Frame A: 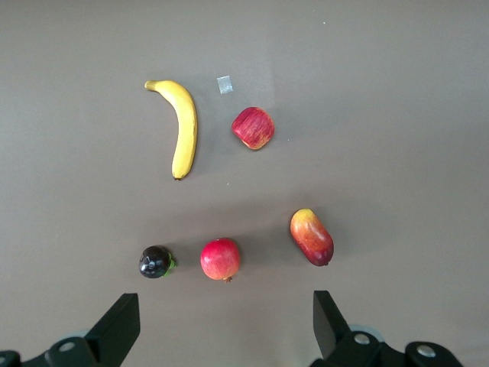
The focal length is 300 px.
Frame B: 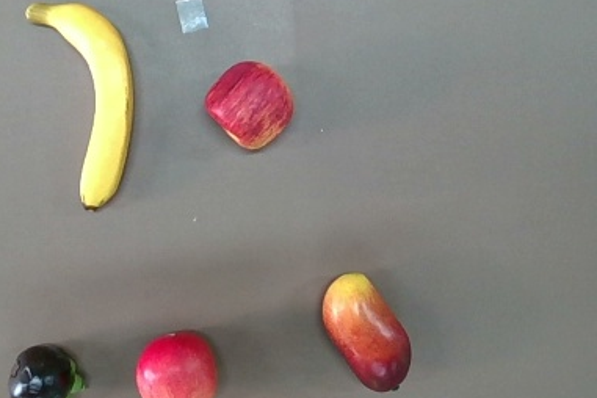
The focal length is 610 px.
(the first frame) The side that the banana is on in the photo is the left.
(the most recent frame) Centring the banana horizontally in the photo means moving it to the right.
